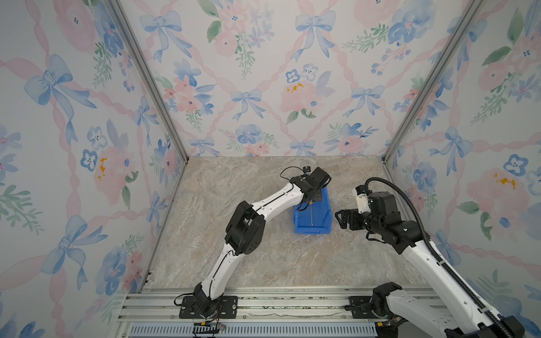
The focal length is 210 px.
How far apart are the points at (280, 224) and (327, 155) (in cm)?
53.0
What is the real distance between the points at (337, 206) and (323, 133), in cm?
39.8
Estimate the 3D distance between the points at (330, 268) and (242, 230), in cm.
46.2
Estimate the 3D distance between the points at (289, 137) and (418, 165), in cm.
64.3
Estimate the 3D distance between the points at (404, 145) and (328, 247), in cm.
68.3
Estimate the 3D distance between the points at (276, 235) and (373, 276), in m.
0.415
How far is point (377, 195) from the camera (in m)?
0.600
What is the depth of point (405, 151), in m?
1.103
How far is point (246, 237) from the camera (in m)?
0.563
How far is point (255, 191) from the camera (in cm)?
108.3
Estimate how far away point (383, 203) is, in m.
0.572
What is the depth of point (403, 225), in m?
0.540
